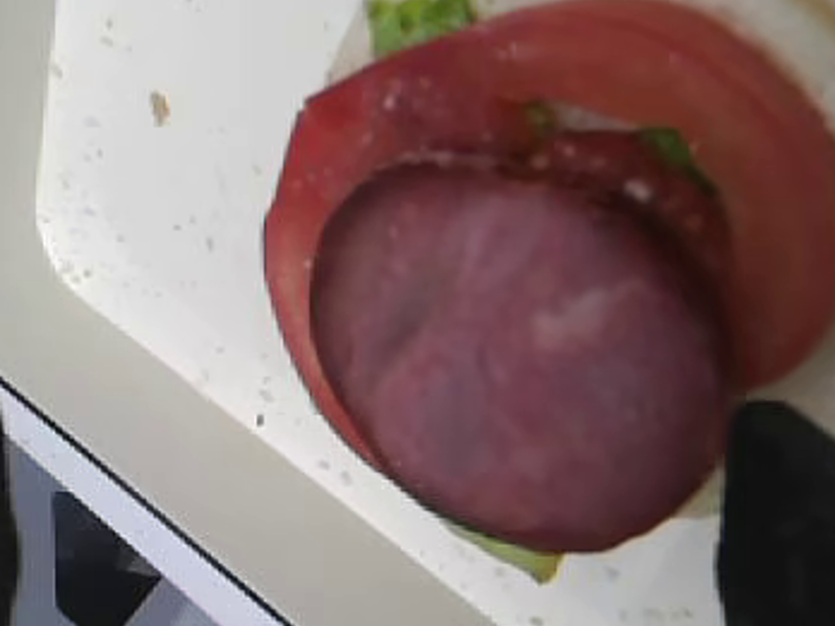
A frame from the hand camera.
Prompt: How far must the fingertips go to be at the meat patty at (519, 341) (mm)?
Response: It's 40 millimetres.

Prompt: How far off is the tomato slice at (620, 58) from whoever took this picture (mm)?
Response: The camera is 145 millimetres from the tomato slice at (620, 58).

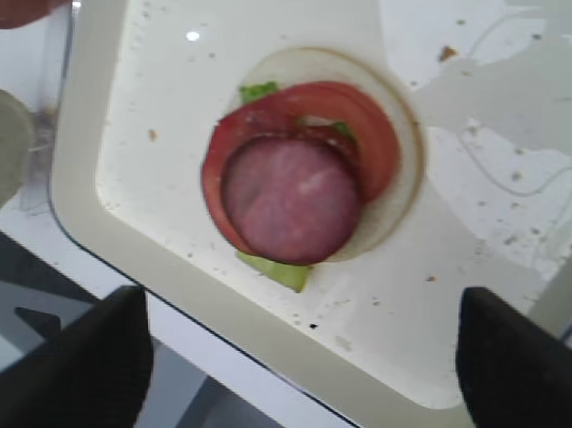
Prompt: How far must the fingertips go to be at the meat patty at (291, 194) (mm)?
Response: It's 92 millimetres.

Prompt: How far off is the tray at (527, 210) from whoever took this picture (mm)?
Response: The camera is 208 millimetres from the tray.

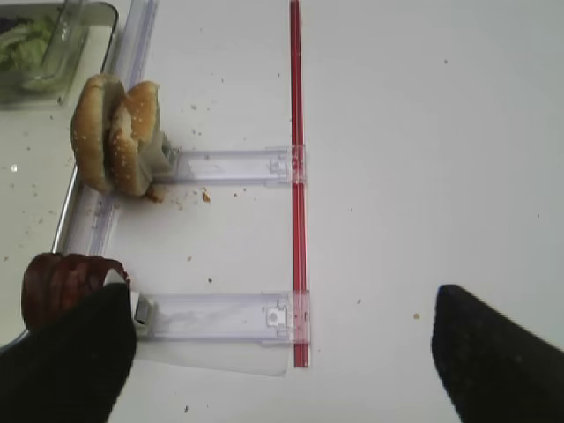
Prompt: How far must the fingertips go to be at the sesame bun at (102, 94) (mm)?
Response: It's 243 millimetres.

